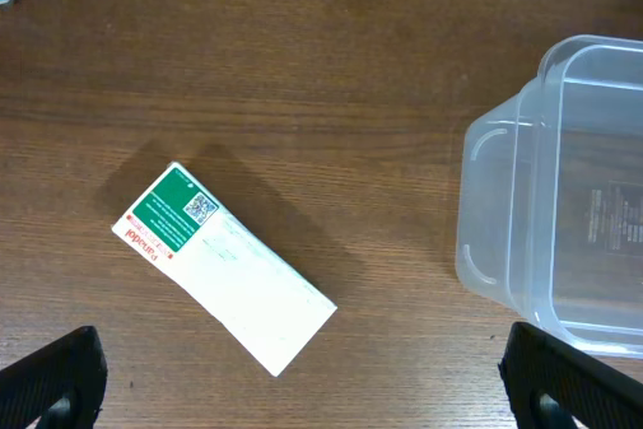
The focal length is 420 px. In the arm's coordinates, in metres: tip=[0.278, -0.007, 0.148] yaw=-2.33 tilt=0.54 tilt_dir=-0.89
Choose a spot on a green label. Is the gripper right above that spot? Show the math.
Green label: at (177, 206)
Where the gripper would land: (288, 283)
Gap right in the image ≈ -0.060 m
Gap up in the image ≈ 0.040 m
Image right, in the arm's axes = (cos(yaw), sin(yaw)) = (cos(-2.33), sin(-2.33)) = (-0.688, -0.725)
Image up, in the arm's axes = (-sin(yaw), cos(yaw)) = (0.725, -0.688)
Move = gap right × image right + gap up × image up = -0.060 × (-0.688, -0.725) + 0.040 × (0.725, -0.688) = (0.070, 0.016) m
New position = tip + move = (0.278, -0.007) + (0.070, 0.016) = (0.348, 0.009) m
Distance to move = √(0.070² + 0.016²) = 0.072 m
Lined up (within 0.02 m)? 0.072 ≥ 0.02, so no
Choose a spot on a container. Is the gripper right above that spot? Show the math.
Container: at (585, 227)
Where the gripper would land: (288, 283)
Gap right in the image ≈ 0.195 m
Gap up in the image ≈ 0.032 m
Image right, in the arm's axes = (cos(yaw), sin(yaw)) = (cos(-2.33), sin(-2.33)) = (-0.688, -0.725)
Image up, in the arm's axes = (-sin(yaw), cos(yaw)) = (0.725, -0.688)
Move = gap right × image right + gap up × image up = 0.195 × (-0.688, -0.725) + 0.032 × (0.725, -0.688) = (-0.111, -0.163) m
New position = tip + move = (0.278, -0.007) + (-0.111, -0.163) = (0.167, -0.170) m
Distance to move = √((-0.111)² + (-0.163)²) = 0.197 m
Lined up (within 0.02 m)? 0.197 ≥ 0.02, so no
